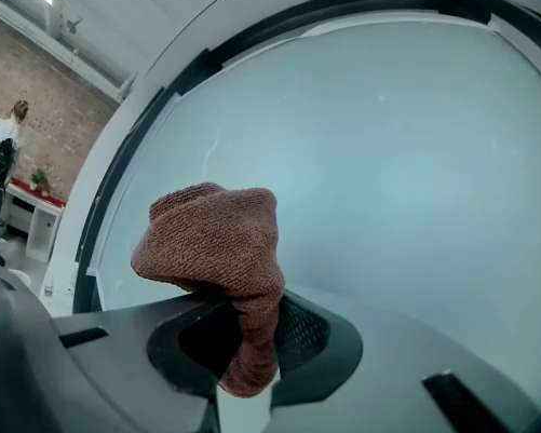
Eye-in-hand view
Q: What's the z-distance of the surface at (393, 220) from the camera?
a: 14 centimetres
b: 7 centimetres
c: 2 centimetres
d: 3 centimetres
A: a
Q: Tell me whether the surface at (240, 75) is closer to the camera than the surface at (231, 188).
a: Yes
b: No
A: b
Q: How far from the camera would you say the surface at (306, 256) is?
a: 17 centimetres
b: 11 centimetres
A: a
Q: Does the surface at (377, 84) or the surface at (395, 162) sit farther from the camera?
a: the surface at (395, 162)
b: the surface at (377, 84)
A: b
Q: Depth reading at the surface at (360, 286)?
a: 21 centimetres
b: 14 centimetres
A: b
